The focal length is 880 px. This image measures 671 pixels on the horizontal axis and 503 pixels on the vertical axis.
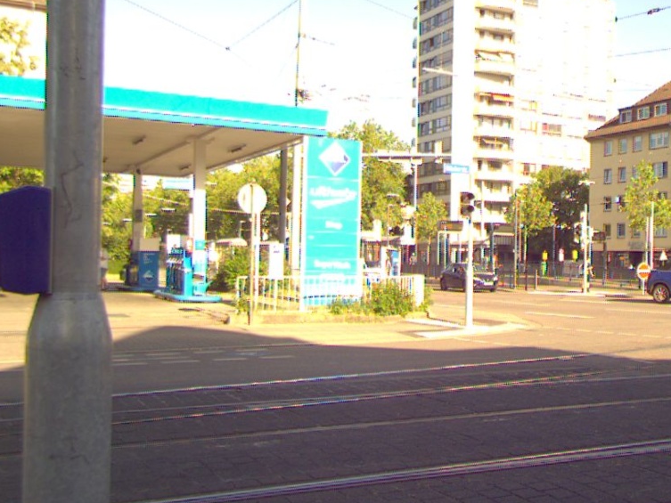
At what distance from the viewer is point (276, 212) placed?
3454 cm

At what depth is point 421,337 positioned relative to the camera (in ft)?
50.2

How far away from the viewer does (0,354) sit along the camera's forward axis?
1312cm

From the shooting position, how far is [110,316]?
736 inches

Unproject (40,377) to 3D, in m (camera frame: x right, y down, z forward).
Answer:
(-3.22, 1.34, 10.26)

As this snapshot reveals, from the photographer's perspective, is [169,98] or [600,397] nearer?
[600,397]

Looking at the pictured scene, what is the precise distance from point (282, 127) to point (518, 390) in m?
17.4

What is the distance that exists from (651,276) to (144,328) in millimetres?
20960

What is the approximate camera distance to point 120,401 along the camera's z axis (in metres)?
8.22

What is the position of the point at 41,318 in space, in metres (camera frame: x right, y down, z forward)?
(-5.58, 1.24, 17.80)

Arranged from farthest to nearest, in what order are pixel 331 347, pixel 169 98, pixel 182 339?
pixel 169 98, pixel 182 339, pixel 331 347

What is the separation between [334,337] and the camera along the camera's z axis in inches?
604

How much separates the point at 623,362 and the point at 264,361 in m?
4.65

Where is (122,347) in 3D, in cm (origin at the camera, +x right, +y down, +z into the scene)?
(-324, 143, 1415)

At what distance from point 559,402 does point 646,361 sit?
380cm

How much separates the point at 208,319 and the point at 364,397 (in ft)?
33.0

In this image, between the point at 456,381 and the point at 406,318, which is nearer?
the point at 456,381

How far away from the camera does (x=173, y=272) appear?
89.5 feet

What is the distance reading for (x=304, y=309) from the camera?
61.5 feet

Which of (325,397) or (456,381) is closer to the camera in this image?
(325,397)

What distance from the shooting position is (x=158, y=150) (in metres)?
31.2

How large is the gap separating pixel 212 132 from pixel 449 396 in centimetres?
1969

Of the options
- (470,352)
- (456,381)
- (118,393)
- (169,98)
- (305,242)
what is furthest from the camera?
(169,98)
